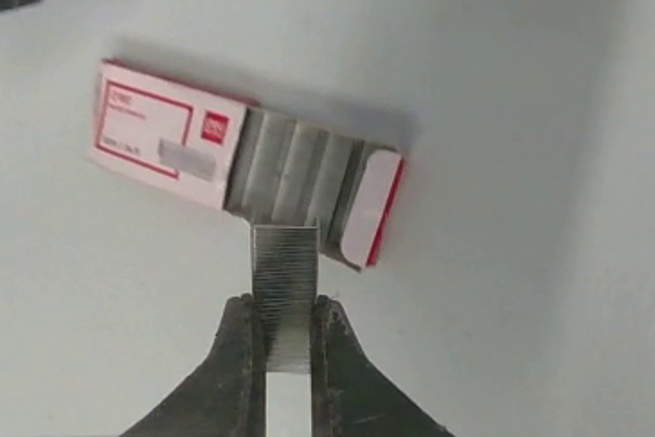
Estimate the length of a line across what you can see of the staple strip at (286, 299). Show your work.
Actual size ≈ 1.2 cm
Edges: (254, 299), (315, 299)
Size in pixels = 315 - 254 = 61 px
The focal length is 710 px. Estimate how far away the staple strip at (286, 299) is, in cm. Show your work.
Depth = focal length * actual size / size in pixels = 710 * 1.2 / 61 = 14.0 cm
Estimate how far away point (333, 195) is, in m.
0.232
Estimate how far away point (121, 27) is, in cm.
27.4
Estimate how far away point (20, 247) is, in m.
0.311
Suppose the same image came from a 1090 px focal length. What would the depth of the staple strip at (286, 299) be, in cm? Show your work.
Depth = focal length * actual size / size in pixels = 1090 * 1.2 / 61 = 21.4 cm
